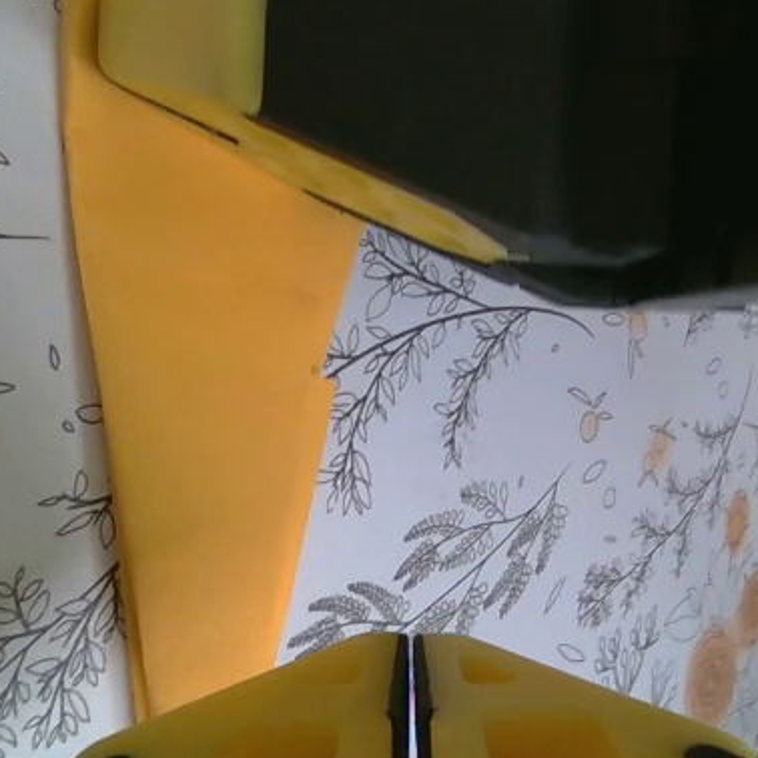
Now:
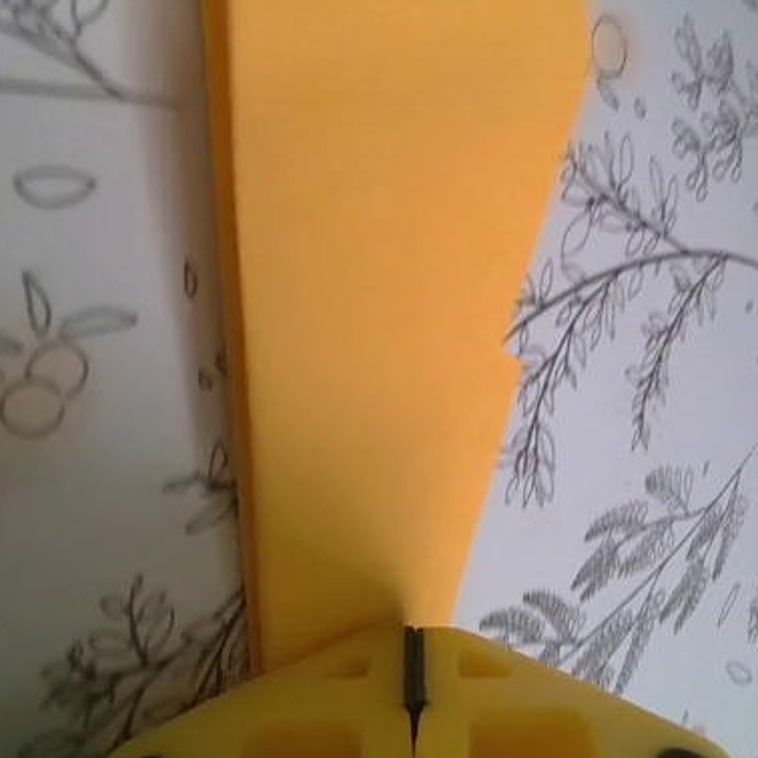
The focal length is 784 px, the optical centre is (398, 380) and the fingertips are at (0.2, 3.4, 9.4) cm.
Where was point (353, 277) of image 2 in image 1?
[180, 349]
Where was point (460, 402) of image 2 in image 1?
[275, 435]
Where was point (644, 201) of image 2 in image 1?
[443, 272]
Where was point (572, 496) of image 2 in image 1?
[389, 506]
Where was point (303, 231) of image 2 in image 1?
[139, 319]
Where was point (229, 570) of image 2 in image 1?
[93, 563]
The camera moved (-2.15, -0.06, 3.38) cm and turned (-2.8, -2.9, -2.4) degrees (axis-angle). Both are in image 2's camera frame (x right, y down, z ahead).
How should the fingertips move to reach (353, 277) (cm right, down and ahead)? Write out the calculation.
In image 1: (180, 349)
Lens distortion: small
Without the rotation = (180, 349) rotated by (2.8, 2.9, 2.4) degrees = (224, 303)
Parallax in x = 224 - 353 = -129 px
Pixels from centre = 224 - 398 = -174 px
Depth = (focal length * move right - pixels from centre * move ahead) / parallax = (784 * (-2.15) - (-174) * 3.38) / (-129) = (-1685.6 - (-588.12)) / (-129) = -1097.48 / (-129) = 8.5 cm
Right of the camera = (x - centre x) * depth / focal length = (353 - 398) * 8.5 / 784 = -0.5 cm
Down from the camera = (y - centre y) * depth / focal length = (277 - 380) * 8.5 / 784 = -1.1 cm
From the fingertips = (right, down, depth) - fingertips = (-0.5, -1.1, 8.5) - (0.2, 3.4, 9.4) = (-0.7, -4.5, -0.9) cm
Between the fingers? no
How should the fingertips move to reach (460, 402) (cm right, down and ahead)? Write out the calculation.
In image 1: (275, 435)
Lens distortion: small
Without the rotation = (275, 435) rotated by (2.8, 2.9, 2.4) degrees = (314, 392)
Parallax in x = 314 - 460 = -146 px
Pixels from centre = 314 - 398 = -84 px
Depth = (focal length * move right - pixels from centre * move ahead) / parallax = (784 * (-2.15) - (-84) * 3.38) / (-146) = (-1685.6 - (-283.92)) / (-146) = -1401.68 / (-146) = 9.6 cm
Right of the camera = (x - centre x) * depth / focal length = (460 - 398) * 9.6 / 784 = 0.8 cm
Down from the camera = (y - centre y) * depth / focal length = (402 - 380) * 9.6 / 784 = 0.3 cm
From the fingertips = (right, down, depth) - fingertips = (0.8, 0.3, 9.6) - (0.2, 3.4, 9.4) = (0.6, -3.1, 0.2) cm
Between the fingers? no
